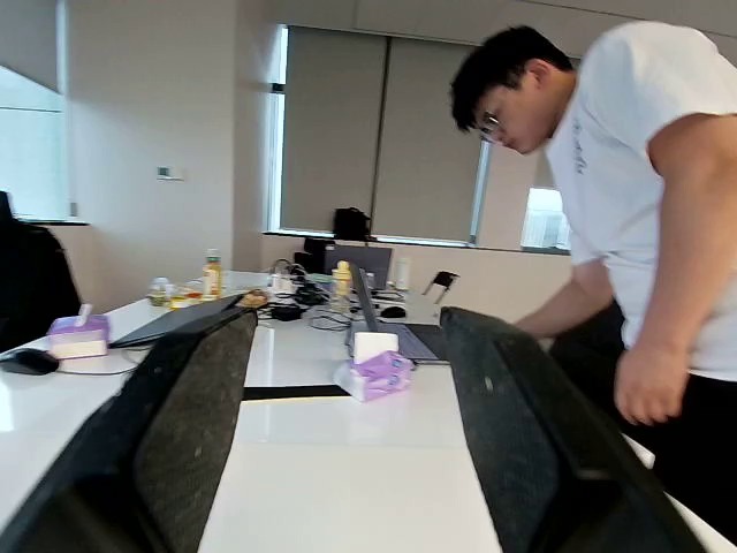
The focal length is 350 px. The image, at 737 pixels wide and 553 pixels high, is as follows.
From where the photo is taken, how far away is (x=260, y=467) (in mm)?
436

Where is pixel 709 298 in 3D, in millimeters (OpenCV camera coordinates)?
(481, 2, 474)

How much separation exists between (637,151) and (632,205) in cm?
12.3

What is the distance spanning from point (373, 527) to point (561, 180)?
76.8 centimetres

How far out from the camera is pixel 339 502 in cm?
38.9

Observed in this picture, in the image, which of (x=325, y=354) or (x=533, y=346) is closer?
(x=533, y=346)

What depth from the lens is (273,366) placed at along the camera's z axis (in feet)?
2.410

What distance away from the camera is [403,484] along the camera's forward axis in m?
0.425

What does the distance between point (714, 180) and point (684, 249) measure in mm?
95

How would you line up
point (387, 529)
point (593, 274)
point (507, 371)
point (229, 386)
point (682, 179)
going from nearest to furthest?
point (507, 371) < point (229, 386) < point (387, 529) < point (682, 179) < point (593, 274)

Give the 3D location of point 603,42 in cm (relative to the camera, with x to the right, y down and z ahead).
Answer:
(41.4, -42.8, 58.2)

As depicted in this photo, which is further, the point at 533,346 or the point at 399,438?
the point at 399,438

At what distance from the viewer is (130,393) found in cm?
6.0

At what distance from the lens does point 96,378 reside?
629 millimetres

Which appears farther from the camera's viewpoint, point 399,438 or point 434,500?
point 399,438

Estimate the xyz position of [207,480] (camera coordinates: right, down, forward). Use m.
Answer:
(-0.031, 0.039, 0.074)

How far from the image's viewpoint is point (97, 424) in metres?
0.056

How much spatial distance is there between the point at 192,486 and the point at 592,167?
0.829 meters

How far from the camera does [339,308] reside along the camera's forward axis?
4.020 ft

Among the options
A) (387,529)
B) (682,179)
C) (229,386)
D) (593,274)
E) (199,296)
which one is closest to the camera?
(229,386)

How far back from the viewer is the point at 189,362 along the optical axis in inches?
2.61

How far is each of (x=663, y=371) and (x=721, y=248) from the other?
18.0 cm

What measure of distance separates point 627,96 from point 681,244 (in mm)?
247
